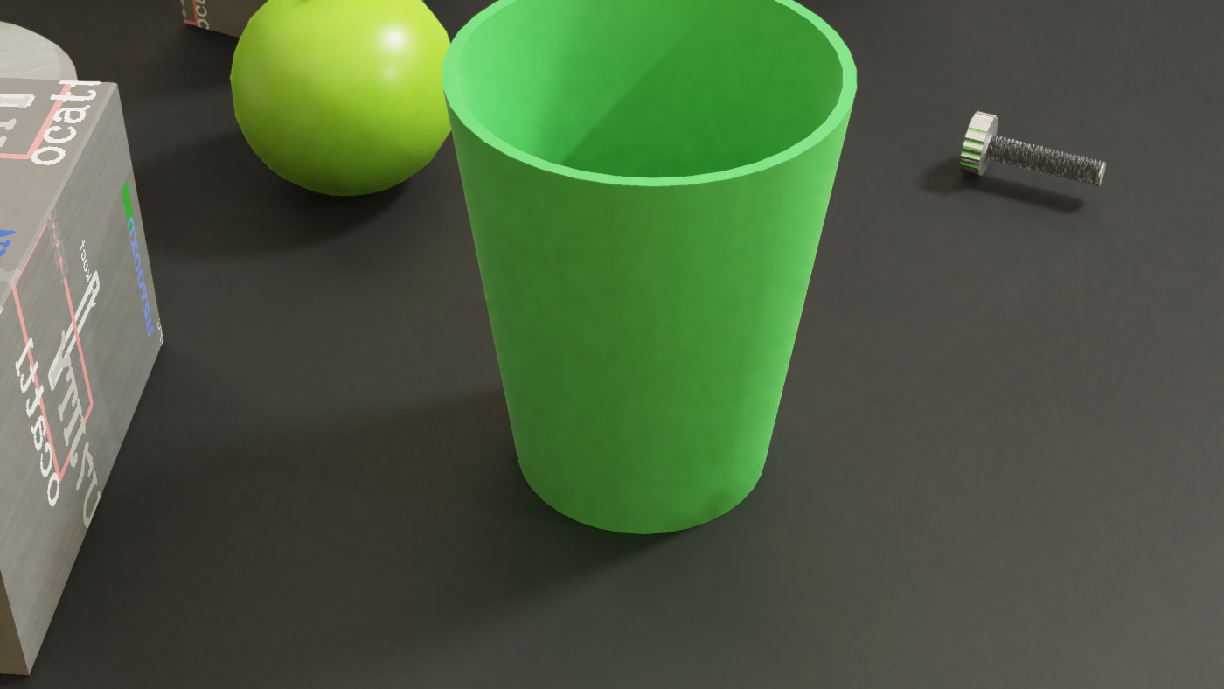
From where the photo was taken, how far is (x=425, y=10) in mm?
573

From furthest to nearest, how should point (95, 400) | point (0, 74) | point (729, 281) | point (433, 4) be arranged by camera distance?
point (433, 4) → point (0, 74) → point (95, 400) → point (729, 281)

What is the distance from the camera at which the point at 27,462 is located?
0.433 meters

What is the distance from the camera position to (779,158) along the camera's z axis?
405 mm

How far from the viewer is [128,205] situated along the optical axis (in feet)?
1.633

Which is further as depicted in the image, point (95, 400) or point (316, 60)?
point (316, 60)

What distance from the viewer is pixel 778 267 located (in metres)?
0.429

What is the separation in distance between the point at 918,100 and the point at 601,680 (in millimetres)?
268

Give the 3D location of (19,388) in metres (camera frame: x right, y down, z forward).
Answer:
(-0.130, 0.010, 0.426)

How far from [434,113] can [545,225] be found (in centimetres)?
16.3

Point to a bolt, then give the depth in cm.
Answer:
[1021, 154], 58.9 cm

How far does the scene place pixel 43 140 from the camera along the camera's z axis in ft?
1.515

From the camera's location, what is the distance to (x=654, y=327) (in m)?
0.426

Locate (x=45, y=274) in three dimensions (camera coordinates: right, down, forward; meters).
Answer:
(-0.128, -0.016, 0.438)

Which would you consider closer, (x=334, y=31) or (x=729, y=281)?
(x=729, y=281)

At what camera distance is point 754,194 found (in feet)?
1.330

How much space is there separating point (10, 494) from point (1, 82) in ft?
0.378

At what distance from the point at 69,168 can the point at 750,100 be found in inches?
6.38
